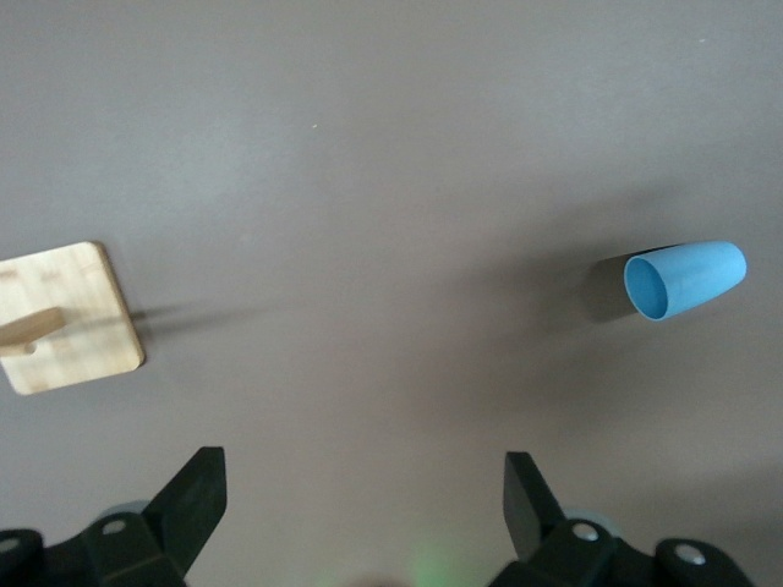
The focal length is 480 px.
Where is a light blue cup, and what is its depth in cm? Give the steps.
Pixel: (669, 280)
Edges: (678, 246), (693, 306)
Size in the image = sqrt((693 - 678)^2 + (306 - 246)^2) = 62 px
True size ≈ 6.9 cm
Distance = focal length * true size / size in the image = 480 * 6.9 / 62 = 53.4 cm
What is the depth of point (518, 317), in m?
0.585
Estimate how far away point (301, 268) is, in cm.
55.9
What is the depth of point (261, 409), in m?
0.602
